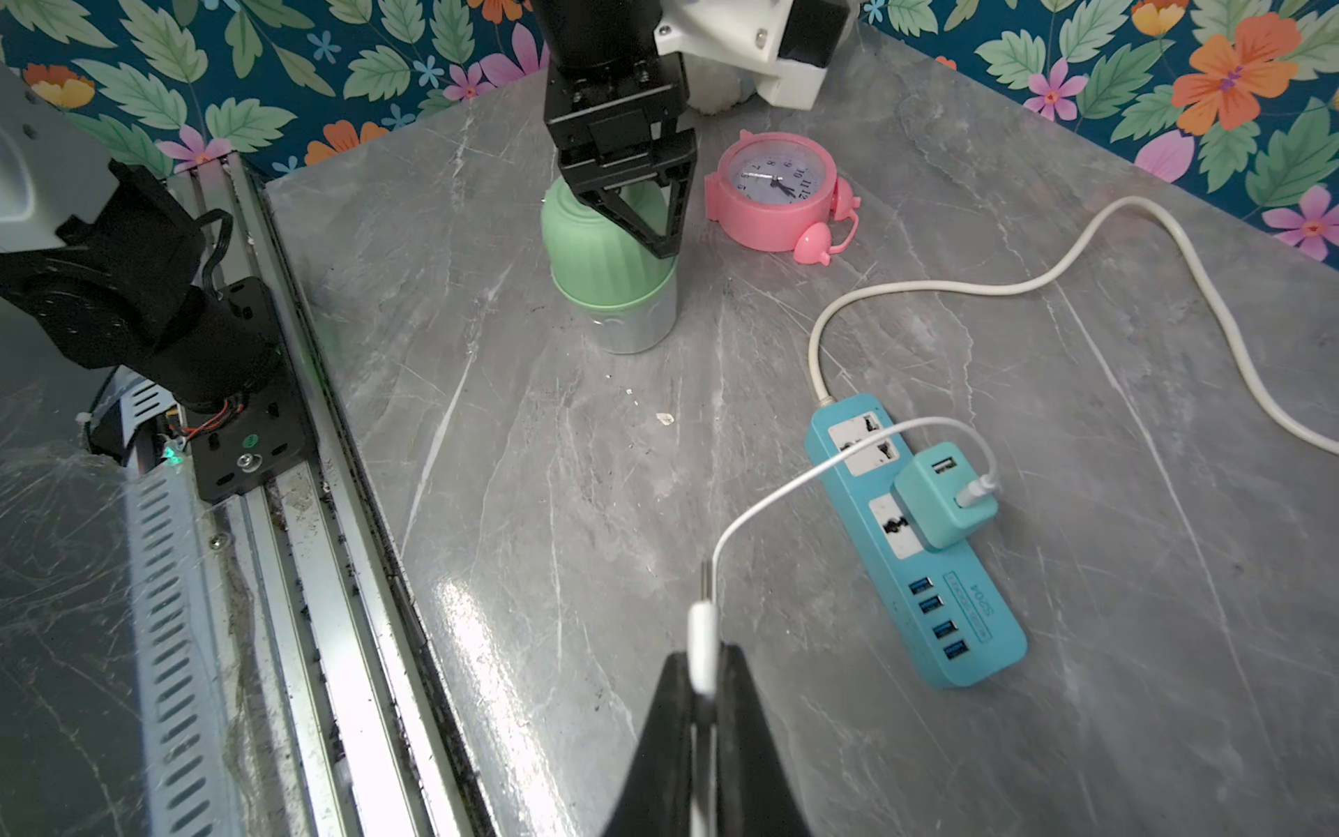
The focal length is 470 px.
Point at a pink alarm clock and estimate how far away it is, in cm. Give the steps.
Position in the image: (774, 184)
Endpoints: (710, 173), (857, 216)
Size in pixels = √((857 − 710)² + (216 − 173)²) = 153 px
Real size ≈ 14.1 cm
Depth = focal length × real size ÷ size in pixels = 470 × 14.1 ÷ 153 = 43.3 cm
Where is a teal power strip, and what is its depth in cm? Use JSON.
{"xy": [964, 637], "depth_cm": 24.2}
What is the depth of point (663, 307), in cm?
34.5
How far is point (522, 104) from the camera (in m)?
0.561
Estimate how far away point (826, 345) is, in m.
0.369
